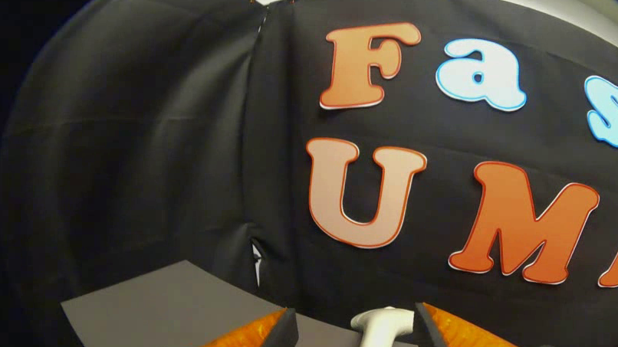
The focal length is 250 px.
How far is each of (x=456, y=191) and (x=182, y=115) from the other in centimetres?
76.9

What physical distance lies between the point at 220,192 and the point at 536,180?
0.868 m

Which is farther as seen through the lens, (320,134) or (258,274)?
(258,274)

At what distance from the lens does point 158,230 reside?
2.164 ft

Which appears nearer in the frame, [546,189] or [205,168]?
[546,189]

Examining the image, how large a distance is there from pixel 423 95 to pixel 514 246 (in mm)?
455

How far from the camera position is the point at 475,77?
1.556ft

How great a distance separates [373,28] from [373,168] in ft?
1.633

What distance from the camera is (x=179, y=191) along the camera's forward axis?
703 mm

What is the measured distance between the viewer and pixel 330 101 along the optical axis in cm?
67.6

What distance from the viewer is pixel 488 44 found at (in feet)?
1.435

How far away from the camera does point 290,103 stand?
2.481 feet

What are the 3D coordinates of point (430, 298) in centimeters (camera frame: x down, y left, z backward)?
(35.1, -29.3, -49.4)

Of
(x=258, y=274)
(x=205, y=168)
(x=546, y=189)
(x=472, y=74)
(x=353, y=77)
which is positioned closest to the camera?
(x=546, y=189)

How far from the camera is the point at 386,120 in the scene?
59.0 cm

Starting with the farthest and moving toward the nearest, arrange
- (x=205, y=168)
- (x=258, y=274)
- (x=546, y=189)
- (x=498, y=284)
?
(x=258, y=274) → (x=205, y=168) → (x=498, y=284) → (x=546, y=189)

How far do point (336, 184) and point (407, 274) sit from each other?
32.3 cm

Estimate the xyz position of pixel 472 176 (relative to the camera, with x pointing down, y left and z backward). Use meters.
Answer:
(-0.005, -0.344, -0.455)

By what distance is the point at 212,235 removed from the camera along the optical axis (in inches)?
30.63

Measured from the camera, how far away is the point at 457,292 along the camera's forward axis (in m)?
0.453

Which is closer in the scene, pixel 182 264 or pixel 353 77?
pixel 182 264

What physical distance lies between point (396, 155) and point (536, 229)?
382 mm

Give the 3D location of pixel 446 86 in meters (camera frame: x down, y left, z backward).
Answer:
(-0.257, -0.310, -0.507)
